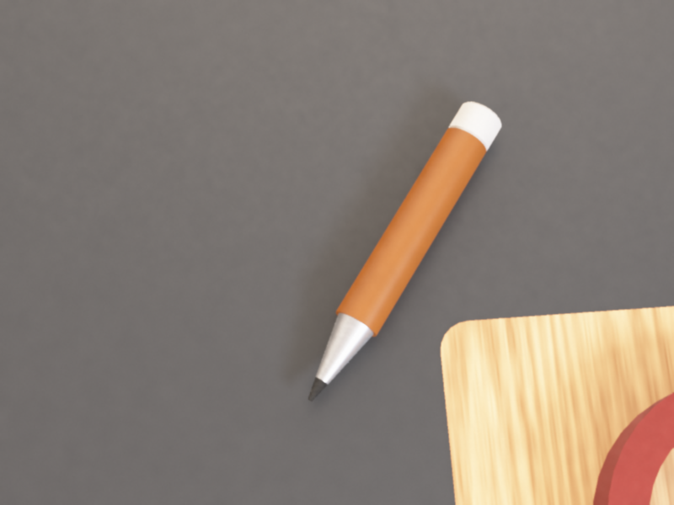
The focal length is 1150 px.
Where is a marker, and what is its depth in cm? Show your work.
Location: (408, 237)
Edges: (310, 400), (486, 107)
Apparent span = sqrt((486 - 310)^2 + (400 - 107)^2) = 342 px
Actual span: about 13.0 cm
Distance from the camera = focal length * actual span / apparent span = 1150 * 13.0 / 342 = 43.7 cm
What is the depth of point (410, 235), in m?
0.423
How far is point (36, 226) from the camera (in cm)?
44.1
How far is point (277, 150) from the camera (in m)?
0.450
